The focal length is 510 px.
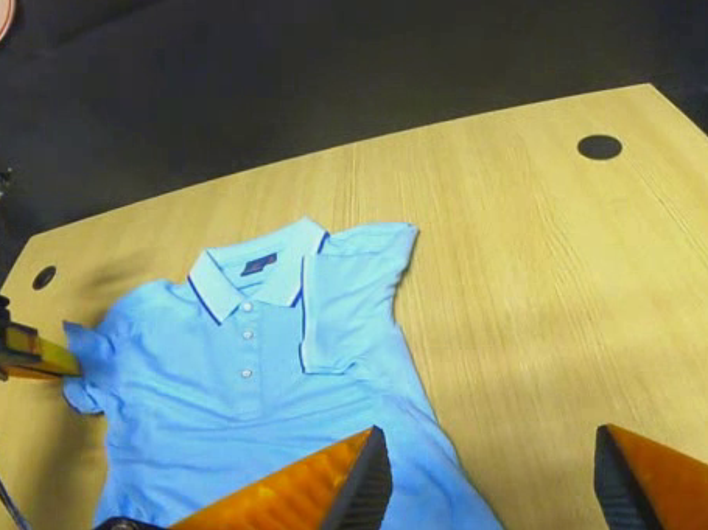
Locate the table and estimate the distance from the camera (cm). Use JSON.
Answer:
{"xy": [668, 303], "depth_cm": 32.9}

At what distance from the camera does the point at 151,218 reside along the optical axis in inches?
27.50

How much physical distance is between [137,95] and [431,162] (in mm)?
401

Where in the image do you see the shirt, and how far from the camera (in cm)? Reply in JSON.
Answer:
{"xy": [263, 397], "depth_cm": 39.5}

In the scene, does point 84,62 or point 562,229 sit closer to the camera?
point 562,229

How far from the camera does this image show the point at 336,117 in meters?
0.626

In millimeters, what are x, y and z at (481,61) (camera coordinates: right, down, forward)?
(146, -282, 546)

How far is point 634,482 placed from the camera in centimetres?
9.6

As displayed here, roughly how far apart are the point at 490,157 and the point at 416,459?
39.0 cm

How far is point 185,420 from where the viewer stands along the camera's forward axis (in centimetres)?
39.8

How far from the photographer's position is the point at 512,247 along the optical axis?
433mm

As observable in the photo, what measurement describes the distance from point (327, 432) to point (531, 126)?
1.533 ft

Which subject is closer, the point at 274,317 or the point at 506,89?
the point at 274,317

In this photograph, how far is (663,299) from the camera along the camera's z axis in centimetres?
33.4

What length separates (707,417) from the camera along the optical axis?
0.256 meters

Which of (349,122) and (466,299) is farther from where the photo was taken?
(349,122)

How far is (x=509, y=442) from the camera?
0.306 meters

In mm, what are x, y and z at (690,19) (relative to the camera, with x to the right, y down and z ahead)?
(407, -356, 451)

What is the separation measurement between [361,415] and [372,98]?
43.8 centimetres
